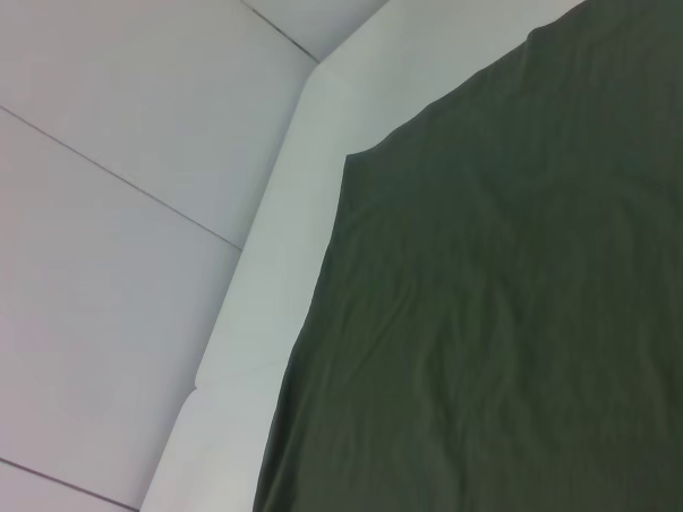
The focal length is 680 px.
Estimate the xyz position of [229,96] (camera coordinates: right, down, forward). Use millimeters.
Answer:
(-172, -245, 1063)

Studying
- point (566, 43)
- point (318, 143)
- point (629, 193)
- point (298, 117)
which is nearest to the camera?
point (629, 193)

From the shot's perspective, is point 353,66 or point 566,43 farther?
point 353,66

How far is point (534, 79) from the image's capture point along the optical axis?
0.592 metres

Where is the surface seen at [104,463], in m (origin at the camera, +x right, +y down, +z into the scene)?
(-0.286, 0.252, 0.836)

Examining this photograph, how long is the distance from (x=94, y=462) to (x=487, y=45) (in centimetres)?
65.3

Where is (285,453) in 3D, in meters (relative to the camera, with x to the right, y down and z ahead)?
(-0.048, 0.173, 0.599)

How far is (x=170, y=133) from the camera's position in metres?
0.993

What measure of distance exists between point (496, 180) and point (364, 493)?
26.4 cm

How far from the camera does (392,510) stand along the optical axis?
45.8cm

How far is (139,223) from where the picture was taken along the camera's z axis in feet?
3.063

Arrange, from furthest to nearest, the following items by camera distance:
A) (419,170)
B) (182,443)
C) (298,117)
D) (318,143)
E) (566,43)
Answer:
1. (298,117)
2. (318,143)
3. (182,443)
4. (419,170)
5. (566,43)

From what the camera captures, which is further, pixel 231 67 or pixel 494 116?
pixel 231 67

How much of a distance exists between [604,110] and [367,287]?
257 millimetres

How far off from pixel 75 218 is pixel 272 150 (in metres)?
0.327

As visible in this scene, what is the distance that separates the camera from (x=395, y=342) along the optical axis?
1.822 feet

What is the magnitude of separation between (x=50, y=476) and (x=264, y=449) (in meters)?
0.316

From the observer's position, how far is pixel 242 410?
0.727m

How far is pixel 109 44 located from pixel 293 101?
11.63 inches

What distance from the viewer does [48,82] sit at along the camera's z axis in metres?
0.912

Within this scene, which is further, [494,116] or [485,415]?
[494,116]

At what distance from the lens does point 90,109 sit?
3.068 ft

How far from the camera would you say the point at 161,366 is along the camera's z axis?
35.49 inches
